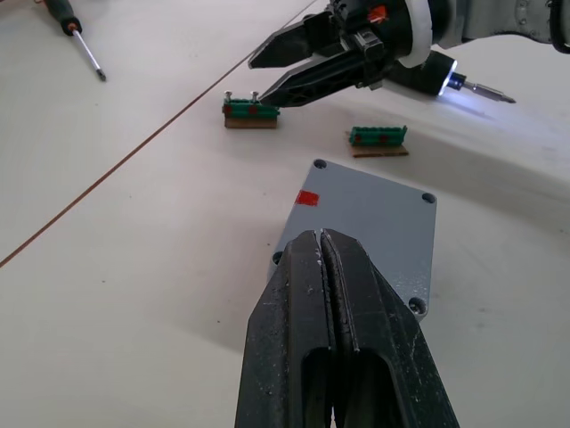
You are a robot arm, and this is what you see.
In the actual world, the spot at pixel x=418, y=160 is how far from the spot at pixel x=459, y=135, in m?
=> approximately 0.067 m
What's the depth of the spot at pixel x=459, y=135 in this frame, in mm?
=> approximately 334 mm
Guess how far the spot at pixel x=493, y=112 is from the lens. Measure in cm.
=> approximately 36.7 cm
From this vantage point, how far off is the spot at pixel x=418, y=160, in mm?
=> approximately 303 mm
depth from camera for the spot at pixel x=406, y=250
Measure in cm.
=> approximately 17.0 cm
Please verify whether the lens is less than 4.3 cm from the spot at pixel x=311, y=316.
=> no
